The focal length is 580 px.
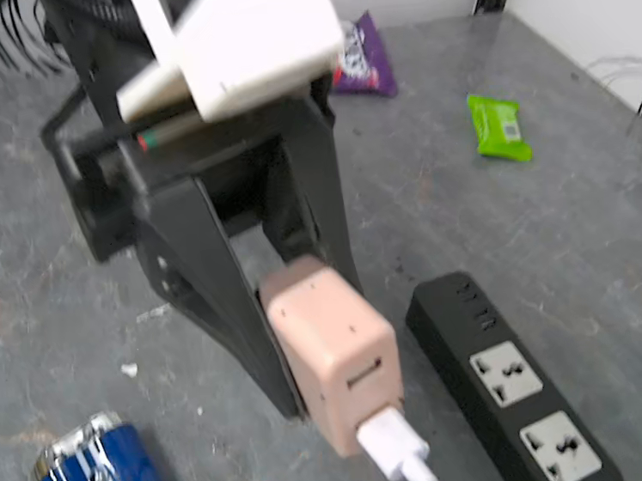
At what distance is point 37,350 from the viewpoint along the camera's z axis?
39.1cm

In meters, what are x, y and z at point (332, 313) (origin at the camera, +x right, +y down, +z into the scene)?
(0.003, 0.019, 0.170)

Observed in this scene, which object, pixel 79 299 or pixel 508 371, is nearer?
pixel 508 371

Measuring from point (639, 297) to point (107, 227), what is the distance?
0.424 meters

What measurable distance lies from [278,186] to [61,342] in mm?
260

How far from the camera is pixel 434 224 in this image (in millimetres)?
501

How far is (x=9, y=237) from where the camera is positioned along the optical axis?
1.488 feet

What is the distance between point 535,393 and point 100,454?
25.6 cm

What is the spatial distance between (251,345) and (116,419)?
0.637 feet

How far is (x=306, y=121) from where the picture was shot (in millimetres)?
197

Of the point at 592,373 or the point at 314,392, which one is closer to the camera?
the point at 314,392

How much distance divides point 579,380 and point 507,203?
168mm

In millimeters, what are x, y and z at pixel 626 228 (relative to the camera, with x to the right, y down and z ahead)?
(268, -12, 516)

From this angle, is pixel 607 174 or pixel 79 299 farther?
pixel 607 174

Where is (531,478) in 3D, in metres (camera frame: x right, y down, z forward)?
(0.118, 0.123, 0.336)

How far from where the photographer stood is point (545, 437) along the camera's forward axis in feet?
1.143

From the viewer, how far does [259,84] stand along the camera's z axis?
12.5cm

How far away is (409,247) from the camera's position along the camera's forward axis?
480 millimetres

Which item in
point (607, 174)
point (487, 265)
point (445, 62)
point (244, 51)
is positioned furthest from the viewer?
point (445, 62)

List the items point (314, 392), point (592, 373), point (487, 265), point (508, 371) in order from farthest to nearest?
point (487, 265)
point (592, 373)
point (508, 371)
point (314, 392)

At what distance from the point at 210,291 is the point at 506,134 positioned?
18.04 inches

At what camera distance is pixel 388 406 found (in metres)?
0.177

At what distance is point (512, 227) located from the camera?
50.6cm
